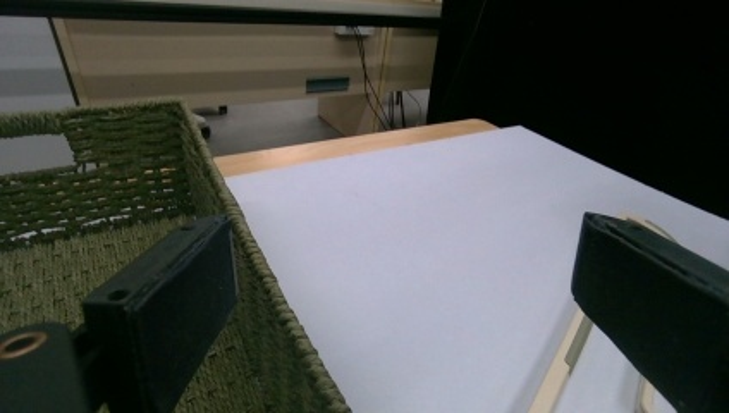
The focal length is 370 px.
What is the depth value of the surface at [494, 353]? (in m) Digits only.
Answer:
0.289
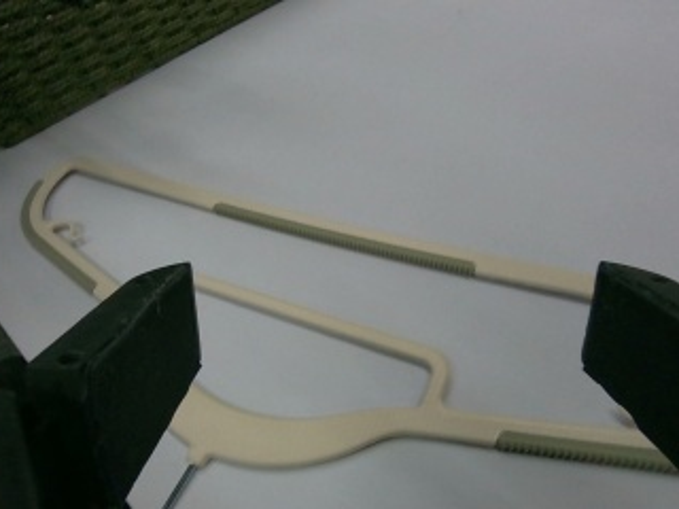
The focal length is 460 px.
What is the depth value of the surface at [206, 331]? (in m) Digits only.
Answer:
0.212
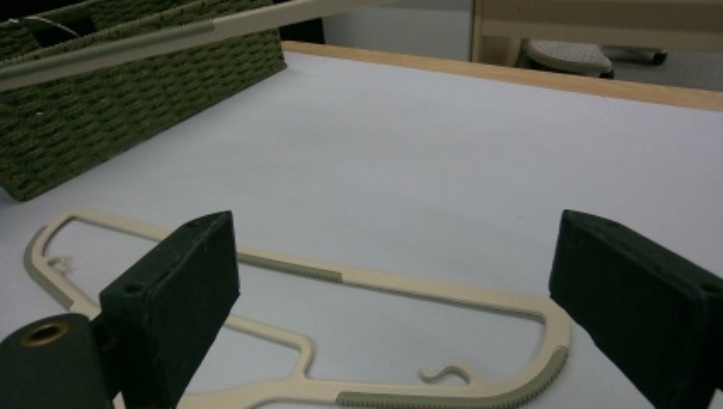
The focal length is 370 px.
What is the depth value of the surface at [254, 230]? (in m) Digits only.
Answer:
0.294
